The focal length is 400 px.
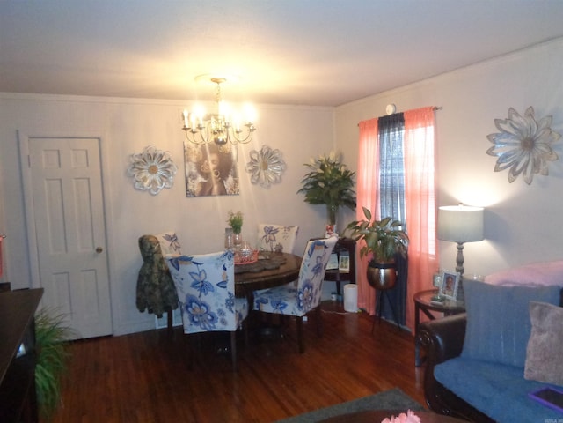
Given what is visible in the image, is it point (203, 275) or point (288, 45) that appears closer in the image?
point (288, 45)

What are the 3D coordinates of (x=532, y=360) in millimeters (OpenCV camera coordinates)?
(1326, 787, 2113)

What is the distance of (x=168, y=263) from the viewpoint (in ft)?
10.1

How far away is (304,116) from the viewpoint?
4879 mm

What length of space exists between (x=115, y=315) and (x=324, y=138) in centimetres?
311

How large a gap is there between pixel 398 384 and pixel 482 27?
2457mm

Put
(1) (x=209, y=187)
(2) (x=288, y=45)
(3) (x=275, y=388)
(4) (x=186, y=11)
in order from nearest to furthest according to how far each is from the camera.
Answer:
(4) (x=186, y=11) < (2) (x=288, y=45) < (3) (x=275, y=388) < (1) (x=209, y=187)

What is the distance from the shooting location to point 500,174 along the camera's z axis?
3.04m

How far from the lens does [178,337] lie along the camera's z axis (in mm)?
4016

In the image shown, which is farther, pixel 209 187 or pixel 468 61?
pixel 209 187

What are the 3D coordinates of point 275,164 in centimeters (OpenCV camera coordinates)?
(-7, -56, 473)

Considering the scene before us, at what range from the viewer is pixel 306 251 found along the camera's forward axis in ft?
11.1

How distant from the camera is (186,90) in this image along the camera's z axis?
12.1ft

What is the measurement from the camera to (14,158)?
3650 mm

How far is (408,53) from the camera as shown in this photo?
2.77 metres

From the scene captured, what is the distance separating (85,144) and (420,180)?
10.5ft

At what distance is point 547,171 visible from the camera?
8.85ft

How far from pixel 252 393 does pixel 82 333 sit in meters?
2.09

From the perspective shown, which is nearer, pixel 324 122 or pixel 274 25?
pixel 274 25

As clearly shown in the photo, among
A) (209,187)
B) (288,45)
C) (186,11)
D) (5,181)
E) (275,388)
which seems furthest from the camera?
(209,187)

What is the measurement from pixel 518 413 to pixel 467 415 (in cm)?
36

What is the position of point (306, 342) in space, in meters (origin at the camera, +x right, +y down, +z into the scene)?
(0.24, 1.23, 3.78)

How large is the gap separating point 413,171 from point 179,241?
8.20ft
